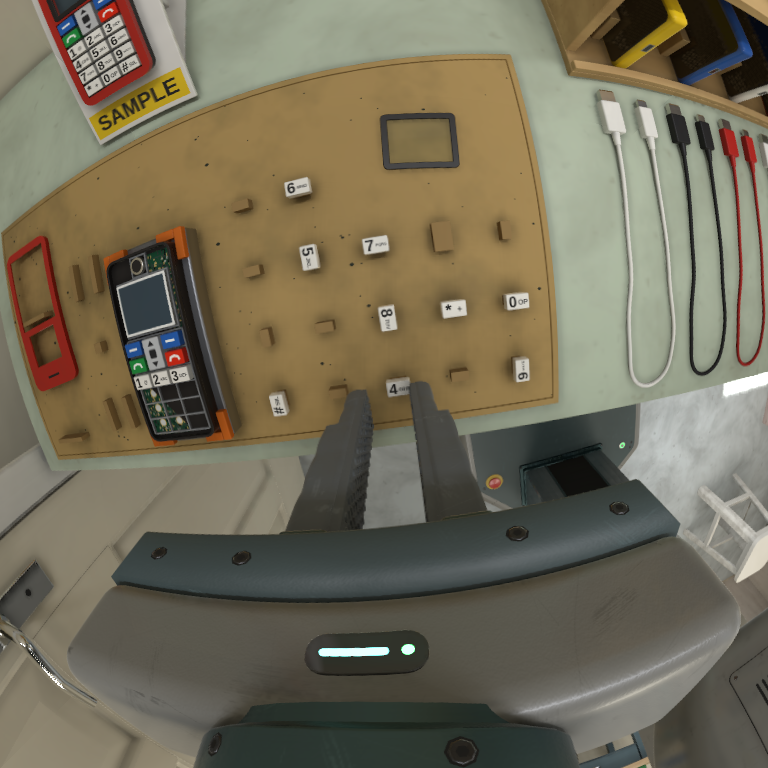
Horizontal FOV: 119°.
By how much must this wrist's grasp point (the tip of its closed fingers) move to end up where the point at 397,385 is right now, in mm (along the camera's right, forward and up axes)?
(4, 9, 11)

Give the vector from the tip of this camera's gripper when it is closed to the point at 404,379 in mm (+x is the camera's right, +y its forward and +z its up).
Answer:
(8, 10, 15)

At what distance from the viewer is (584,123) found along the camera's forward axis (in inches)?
6.90

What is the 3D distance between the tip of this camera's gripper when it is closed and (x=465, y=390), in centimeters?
5.4

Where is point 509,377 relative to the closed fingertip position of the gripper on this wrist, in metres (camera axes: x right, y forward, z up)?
(0.077, 0.020, 0.016)

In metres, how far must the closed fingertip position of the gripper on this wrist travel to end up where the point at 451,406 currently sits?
0.048

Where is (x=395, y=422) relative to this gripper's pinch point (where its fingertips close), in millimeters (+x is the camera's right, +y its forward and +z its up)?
(4, 32, -13)

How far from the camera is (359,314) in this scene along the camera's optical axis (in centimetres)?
21.9

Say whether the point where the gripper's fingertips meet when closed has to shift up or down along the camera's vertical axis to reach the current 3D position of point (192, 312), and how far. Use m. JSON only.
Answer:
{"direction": "up", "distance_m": 0.056}

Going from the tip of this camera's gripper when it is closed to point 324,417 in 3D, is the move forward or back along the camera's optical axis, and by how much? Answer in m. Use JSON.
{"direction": "forward", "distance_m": 0.033}

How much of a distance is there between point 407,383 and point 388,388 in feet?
0.038

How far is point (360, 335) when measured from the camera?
223mm

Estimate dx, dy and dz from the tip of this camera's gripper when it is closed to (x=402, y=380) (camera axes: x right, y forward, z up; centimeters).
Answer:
(0.7, 0.8, 1.4)

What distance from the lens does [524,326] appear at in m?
0.217

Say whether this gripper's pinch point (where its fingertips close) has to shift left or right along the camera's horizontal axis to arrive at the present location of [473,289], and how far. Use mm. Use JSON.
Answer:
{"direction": "right", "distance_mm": 50}

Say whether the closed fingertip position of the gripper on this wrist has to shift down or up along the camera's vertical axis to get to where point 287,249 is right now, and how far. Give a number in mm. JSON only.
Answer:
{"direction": "up", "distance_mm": 93}

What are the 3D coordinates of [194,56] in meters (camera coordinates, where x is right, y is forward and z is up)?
(-0.135, 0.163, 0.233)

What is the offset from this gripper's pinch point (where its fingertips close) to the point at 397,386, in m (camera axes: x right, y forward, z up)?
(0.004, 0.009, 0.011)
